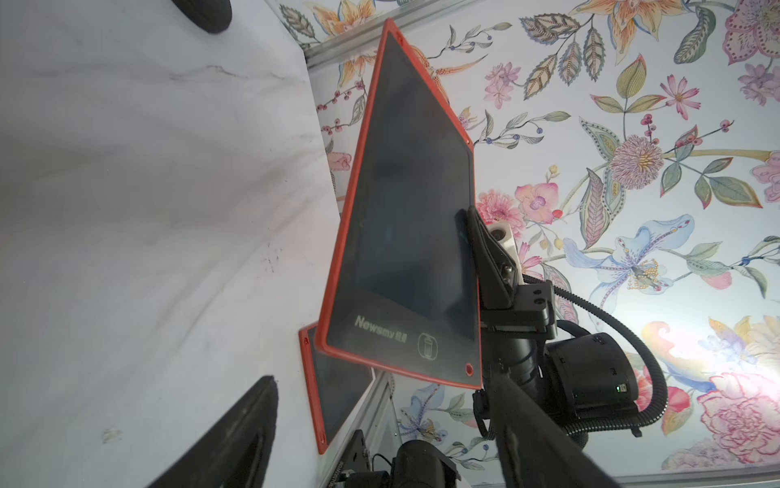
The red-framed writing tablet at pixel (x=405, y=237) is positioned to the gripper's right.
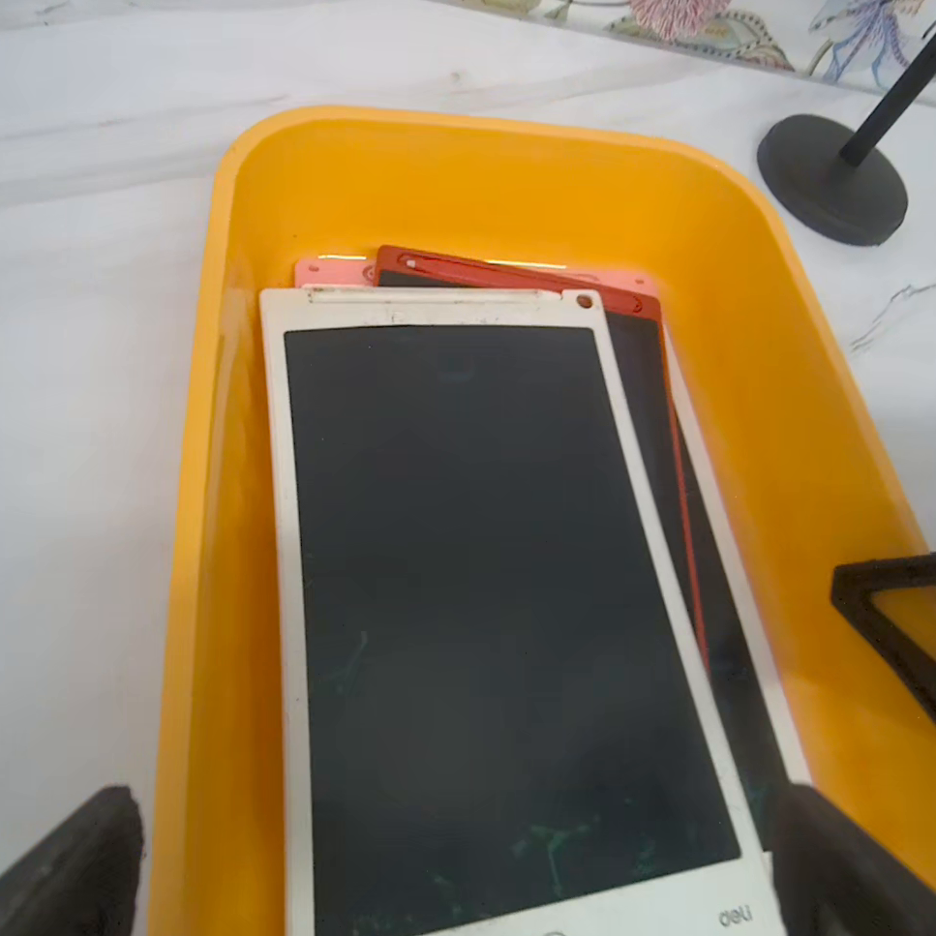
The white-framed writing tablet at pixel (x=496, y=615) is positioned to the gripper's right.
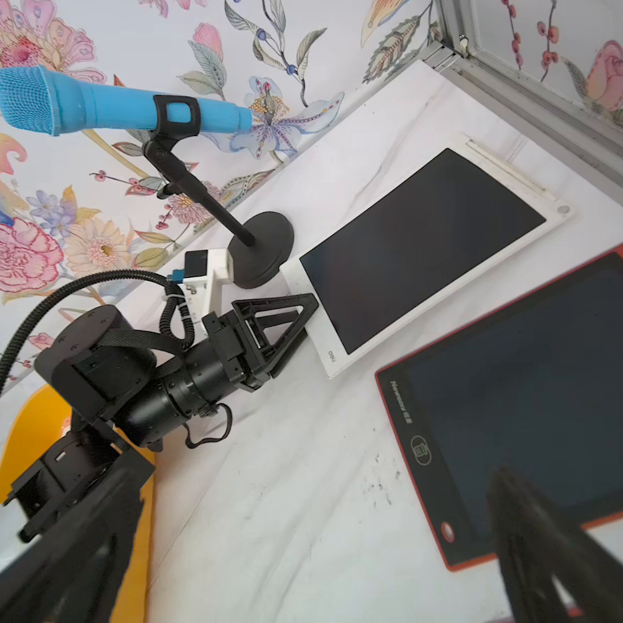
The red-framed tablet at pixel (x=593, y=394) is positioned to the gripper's right.
